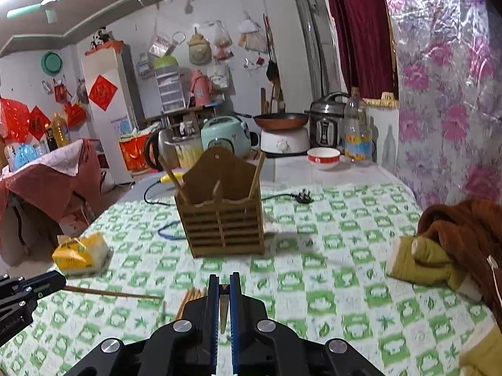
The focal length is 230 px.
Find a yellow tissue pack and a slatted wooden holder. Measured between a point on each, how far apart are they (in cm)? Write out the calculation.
Yellow tissue pack: at (84, 254), depth ≈ 43.2 cm
Slatted wooden holder: at (219, 200), depth ≈ 38.5 cm
Gap across the image ≈ 31.6 cm
Depth gap = 43.2 - 38.5 = 4.7 cm
Straight-line distance = √(gap across the image² + depth gap²) = √(31.6² + 4.7²) = 31.9 cm
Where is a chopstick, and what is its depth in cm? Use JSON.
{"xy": [142, 296], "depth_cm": 38.0}
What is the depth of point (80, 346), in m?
0.290
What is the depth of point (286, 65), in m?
1.812
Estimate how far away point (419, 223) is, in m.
0.362
